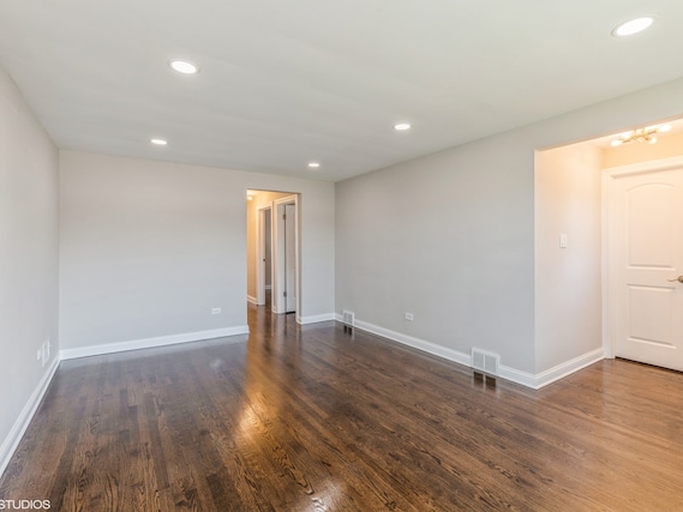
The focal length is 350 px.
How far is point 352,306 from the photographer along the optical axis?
5.63 metres

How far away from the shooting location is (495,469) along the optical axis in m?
2.03

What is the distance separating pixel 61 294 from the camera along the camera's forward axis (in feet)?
12.9

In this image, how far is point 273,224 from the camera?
676 centimetres

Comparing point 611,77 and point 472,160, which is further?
point 472,160

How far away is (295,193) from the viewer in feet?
18.7

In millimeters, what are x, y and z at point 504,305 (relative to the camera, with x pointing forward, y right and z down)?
(3415, 1600, 484)

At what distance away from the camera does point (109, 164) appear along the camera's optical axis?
13.7ft

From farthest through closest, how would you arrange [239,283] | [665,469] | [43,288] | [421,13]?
[239,283], [43,288], [665,469], [421,13]

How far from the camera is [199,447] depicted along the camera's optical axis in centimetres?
224

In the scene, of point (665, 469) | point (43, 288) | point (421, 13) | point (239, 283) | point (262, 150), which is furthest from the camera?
point (239, 283)

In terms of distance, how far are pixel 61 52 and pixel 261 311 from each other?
5493 mm

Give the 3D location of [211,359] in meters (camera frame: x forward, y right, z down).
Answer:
(3.99, -1.50, 1.19)

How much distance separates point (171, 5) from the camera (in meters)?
1.57

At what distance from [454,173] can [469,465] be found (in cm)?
288

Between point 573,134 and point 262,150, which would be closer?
point 573,134

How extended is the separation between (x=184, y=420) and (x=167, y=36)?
2.53 meters

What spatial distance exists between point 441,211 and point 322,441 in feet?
9.20

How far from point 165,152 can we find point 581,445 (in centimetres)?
474

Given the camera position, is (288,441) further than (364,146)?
No

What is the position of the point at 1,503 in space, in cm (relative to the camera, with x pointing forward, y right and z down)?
(175, -173, 126)

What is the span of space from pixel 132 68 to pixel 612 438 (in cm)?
394

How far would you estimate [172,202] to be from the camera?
15.0 feet
